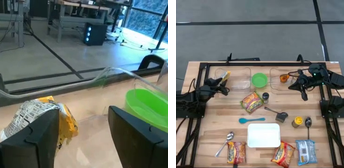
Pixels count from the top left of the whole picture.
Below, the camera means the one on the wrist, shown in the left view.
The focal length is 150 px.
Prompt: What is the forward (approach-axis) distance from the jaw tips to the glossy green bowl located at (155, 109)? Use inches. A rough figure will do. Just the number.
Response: 9

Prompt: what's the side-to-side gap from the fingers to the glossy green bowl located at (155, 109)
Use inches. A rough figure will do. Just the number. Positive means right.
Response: 7

